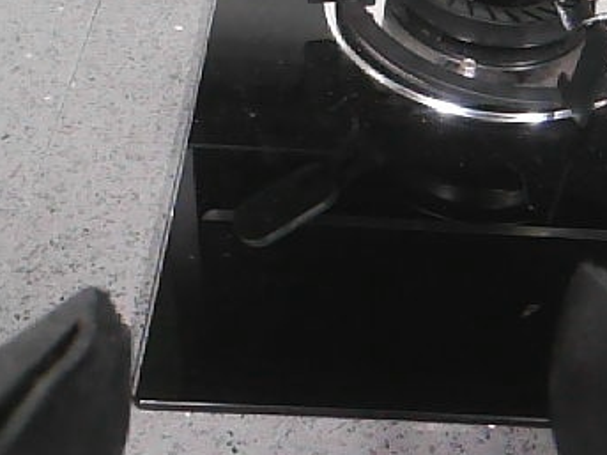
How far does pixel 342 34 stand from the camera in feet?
1.422

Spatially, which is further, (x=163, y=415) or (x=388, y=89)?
(x=388, y=89)

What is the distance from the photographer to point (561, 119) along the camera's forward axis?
1.342ft

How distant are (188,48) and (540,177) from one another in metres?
0.187

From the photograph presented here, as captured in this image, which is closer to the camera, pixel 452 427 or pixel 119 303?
pixel 452 427

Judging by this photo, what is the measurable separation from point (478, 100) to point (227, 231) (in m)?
0.133

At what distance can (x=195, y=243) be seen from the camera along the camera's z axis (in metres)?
0.357

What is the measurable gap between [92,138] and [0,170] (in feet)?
0.132

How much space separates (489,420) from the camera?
0.311 meters

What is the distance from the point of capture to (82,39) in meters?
0.441

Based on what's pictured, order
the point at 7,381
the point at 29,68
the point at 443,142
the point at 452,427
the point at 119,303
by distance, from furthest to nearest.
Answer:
the point at 29,68 > the point at 443,142 > the point at 119,303 > the point at 452,427 > the point at 7,381

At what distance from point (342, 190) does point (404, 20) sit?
0.355 ft

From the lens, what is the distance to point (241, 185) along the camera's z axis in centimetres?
37.7

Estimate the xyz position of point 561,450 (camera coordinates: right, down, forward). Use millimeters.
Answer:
(34, 29, 114)

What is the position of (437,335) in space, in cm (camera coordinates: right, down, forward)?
(5.1, 4.1, 33.1)

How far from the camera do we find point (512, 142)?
0.399m

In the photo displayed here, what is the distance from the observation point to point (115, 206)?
0.371m

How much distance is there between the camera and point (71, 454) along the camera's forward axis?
0.098 m

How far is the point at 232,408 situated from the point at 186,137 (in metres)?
0.137

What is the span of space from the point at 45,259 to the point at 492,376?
17.9 cm

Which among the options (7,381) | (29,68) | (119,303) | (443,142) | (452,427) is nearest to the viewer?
(7,381)

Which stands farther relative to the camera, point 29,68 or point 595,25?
point 29,68

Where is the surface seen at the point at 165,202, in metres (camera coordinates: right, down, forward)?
(-0.058, -0.011, 0.373)
